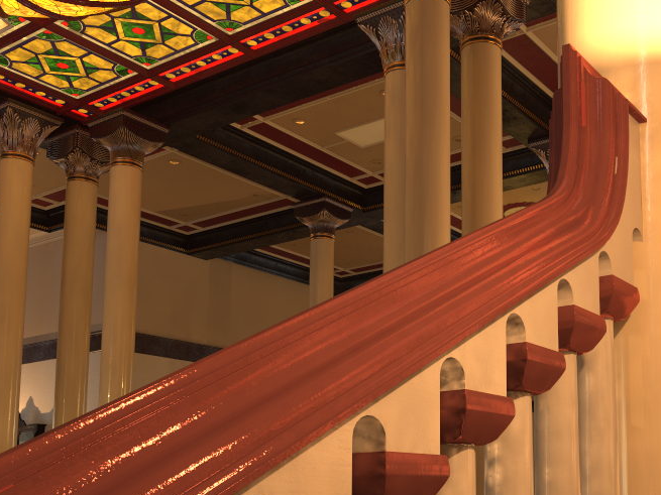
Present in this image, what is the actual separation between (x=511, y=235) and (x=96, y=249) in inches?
594

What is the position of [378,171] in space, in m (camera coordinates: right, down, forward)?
(0.70, -1.07, 13.02)

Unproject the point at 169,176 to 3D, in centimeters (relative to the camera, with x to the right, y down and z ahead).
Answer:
(-230, -97, 1354)

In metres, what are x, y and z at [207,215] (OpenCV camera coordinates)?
(-1.98, -0.48, 15.14)

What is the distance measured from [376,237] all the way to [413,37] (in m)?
9.06

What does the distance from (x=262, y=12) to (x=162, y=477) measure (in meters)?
8.95

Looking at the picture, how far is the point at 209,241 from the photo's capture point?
628 inches

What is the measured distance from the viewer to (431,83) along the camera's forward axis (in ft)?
22.8

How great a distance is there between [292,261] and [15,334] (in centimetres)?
792

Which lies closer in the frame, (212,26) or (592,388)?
(592,388)

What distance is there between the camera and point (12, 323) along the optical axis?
10173mm

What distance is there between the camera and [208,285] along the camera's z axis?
54.3ft

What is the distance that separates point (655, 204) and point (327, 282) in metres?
11.8

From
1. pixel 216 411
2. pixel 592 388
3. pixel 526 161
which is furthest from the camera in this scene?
pixel 526 161

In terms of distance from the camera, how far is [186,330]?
15.9 m

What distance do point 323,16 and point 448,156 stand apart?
2.93 m

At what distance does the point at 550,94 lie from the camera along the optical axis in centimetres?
1046

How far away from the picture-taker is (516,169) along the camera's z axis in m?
12.2

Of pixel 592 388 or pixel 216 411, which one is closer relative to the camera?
pixel 216 411

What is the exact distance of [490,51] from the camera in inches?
305

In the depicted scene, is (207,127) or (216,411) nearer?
(216,411)

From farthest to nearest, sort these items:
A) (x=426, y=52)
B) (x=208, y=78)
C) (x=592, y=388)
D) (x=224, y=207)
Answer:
(x=224, y=207), (x=208, y=78), (x=426, y=52), (x=592, y=388)

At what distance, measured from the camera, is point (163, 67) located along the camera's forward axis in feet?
33.7
